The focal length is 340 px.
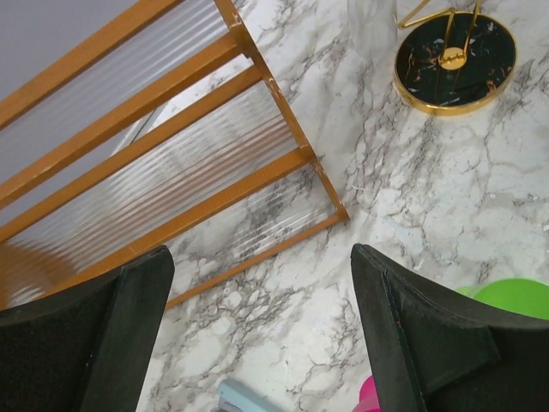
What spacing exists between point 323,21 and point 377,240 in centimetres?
38.9

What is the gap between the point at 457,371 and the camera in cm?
6.4

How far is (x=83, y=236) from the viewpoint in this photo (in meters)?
0.631

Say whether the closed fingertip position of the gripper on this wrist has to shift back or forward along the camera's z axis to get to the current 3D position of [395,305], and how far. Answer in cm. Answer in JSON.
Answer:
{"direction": "back", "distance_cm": 5.2}

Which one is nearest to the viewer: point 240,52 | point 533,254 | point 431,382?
point 431,382

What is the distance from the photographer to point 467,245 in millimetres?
424

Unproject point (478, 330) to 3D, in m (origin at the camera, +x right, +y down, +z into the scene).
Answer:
(0.035, 0.021, 0.058)

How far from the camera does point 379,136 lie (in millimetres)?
494

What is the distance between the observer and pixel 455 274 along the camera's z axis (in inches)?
16.57

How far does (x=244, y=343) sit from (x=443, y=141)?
0.401 metres

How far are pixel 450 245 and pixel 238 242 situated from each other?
0.300 m

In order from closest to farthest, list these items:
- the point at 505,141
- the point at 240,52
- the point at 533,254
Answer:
the point at 240,52 → the point at 533,254 → the point at 505,141

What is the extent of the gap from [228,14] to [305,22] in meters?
0.405

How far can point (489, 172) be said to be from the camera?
1.428 ft

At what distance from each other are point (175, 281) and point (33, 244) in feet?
0.801

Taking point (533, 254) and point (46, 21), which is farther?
point (46, 21)

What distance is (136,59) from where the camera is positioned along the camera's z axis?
11.17 inches

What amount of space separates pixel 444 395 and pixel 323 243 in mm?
414

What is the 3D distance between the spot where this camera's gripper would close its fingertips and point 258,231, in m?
0.371

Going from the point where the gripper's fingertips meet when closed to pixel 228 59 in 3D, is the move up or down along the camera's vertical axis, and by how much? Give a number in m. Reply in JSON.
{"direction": "up", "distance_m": 0.130}

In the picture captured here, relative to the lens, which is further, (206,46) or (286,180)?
(286,180)

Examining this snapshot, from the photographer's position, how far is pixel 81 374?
8.0 centimetres

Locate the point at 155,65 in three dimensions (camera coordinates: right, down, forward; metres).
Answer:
(-0.099, -0.118, 0.272)

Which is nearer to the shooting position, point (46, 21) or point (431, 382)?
point (431, 382)

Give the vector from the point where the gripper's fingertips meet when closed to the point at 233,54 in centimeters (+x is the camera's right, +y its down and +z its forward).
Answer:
(-2.5, -13.3, 9.7)

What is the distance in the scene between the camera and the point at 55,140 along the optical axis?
1.043 feet

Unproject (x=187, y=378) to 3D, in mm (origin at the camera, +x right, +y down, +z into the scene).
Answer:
(-135, 252, 500)
